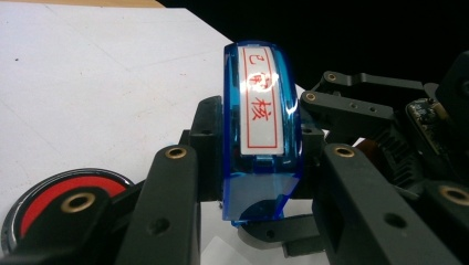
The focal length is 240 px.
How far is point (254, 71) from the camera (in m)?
0.084
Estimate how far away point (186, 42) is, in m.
0.400
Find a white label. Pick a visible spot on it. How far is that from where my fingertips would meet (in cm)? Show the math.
Where the fingertips would meet: pixel (245, 122), depth ≈ 10.8 cm
White label: pixel (261, 131), depth ≈ 7.5 cm
Forward = object depth - fingertip depth = 7.5 - 10.8 = -3.3 cm
Right of the fingertips ≈ 0.4 cm
Down from the fingertips ≈ 0.4 cm
Distance = √(forward² + right² + down²) = √((-3.3)² + 0.4² + 0.4²) = 3.3 cm
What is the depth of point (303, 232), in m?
0.093
